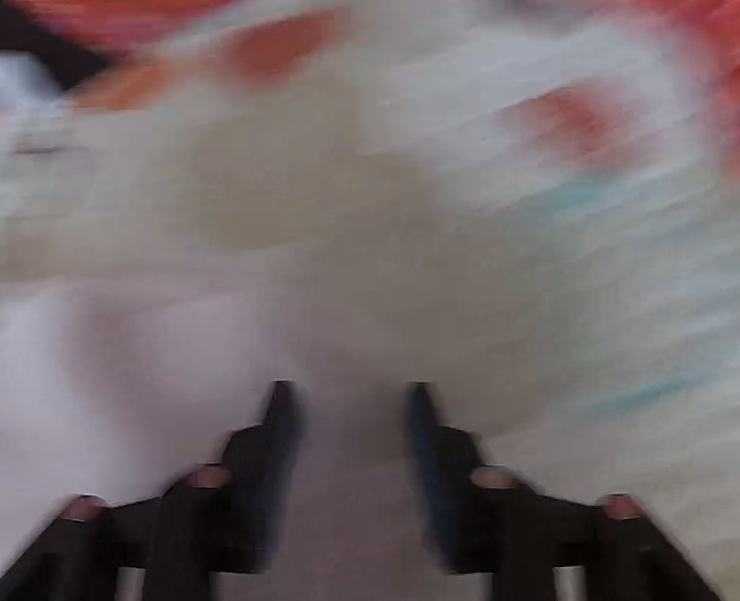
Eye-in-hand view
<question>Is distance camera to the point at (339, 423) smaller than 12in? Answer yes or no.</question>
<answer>yes</answer>
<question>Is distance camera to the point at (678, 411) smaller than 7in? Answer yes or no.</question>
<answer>yes</answer>
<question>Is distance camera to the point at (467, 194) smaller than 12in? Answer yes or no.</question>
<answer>yes</answer>
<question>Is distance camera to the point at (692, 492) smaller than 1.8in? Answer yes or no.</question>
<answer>no</answer>
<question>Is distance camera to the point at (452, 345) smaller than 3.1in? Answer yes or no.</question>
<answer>no</answer>
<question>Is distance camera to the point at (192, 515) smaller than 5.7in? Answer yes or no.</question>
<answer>yes</answer>
